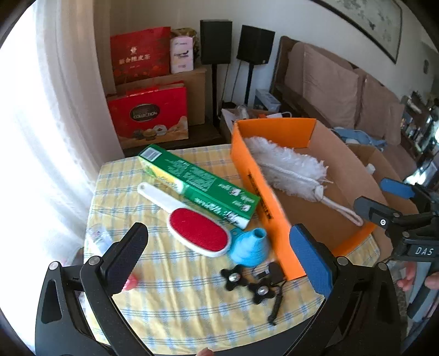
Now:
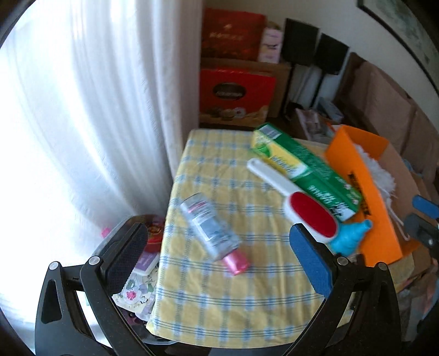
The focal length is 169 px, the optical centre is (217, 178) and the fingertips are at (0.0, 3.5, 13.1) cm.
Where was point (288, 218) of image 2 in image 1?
[174, 236]
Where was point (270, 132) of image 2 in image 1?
[151, 154]
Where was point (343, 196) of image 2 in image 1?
[226, 205]
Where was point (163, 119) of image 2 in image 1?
[74, 163]
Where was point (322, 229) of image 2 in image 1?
[207, 244]
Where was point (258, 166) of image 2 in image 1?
[147, 189]
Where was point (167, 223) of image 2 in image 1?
[84, 250]
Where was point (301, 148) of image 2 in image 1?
[180, 162]
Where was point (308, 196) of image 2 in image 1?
[192, 210]
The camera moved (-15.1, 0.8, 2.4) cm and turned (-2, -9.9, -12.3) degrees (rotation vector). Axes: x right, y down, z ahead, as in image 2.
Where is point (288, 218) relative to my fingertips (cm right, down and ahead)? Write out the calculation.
In image 1: (174, 236)
Lens distortion: too large to triangulate
Depth ≈ 24.4 cm
Right of the camera ≈ 11.2 cm
Down from the camera ≈ 6.3 cm
Offset = (right, down, depth) - fingertips = (11.2, 6.3, 24.4) - (0.0, 3.5, 13.1) = (11.2, 2.8, 11.3) cm
Would closing now pinch that exact spot? no
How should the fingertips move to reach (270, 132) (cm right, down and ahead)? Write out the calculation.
In image 1: (151, 154)
Lens distortion: too large to triangulate
Depth ≈ 28.2 cm
Right of the camera ≈ 9.4 cm
Down from the camera ≈ -8.3 cm
Offset = (right, down, depth) - fingertips = (9.4, -8.3, 28.2) - (0.0, 3.5, 13.1) = (9.4, -11.8, 15.1) cm
Would closing now pinch that exact spot? no
